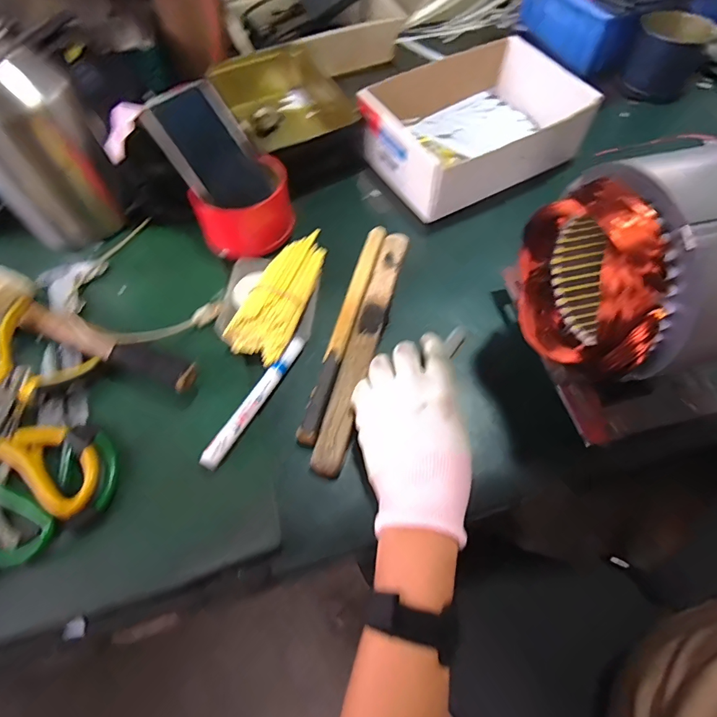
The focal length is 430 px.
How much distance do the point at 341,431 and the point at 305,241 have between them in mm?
229

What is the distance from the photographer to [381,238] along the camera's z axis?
0.488 m

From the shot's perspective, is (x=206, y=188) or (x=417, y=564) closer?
(x=417, y=564)

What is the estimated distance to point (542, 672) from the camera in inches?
15.76

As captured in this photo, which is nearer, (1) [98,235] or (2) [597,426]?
(2) [597,426]

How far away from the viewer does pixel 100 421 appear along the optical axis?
16.05 inches

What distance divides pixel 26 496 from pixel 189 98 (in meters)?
0.425

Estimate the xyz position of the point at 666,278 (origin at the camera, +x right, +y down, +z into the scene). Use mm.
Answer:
(187, -48, 258)

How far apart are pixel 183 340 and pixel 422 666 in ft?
1.122

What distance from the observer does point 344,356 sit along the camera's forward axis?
41.0 cm

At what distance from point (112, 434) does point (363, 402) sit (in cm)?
24.3

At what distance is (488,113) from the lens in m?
0.614

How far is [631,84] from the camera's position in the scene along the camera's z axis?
64.8cm

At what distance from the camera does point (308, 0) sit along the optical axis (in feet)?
2.285

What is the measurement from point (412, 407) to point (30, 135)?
1.511ft

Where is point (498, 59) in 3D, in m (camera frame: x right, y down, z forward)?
(0.196, -0.420, 0.598)

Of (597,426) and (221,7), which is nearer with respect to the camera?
(597,426)

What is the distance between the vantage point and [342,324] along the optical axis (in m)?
0.426

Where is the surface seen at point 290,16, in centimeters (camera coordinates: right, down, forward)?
(-11.4, -56.8, 70.6)

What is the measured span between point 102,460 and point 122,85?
54.2cm

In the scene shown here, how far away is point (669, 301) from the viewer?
263 mm

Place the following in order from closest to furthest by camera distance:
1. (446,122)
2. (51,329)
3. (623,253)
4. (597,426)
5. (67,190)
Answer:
(623,253) < (597,426) < (51,329) < (67,190) < (446,122)

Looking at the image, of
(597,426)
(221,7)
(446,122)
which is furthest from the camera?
(221,7)
